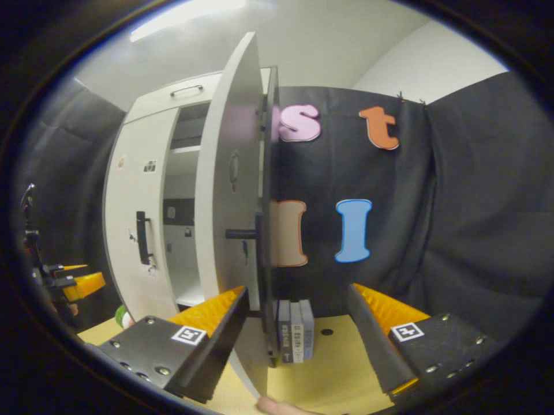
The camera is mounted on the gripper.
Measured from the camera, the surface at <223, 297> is 122 mm away.
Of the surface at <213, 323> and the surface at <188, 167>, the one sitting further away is the surface at <188, 167>.
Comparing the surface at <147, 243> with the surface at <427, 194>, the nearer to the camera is the surface at <147, 243>.
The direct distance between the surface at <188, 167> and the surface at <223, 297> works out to 528 mm.
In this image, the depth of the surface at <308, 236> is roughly 732 mm.
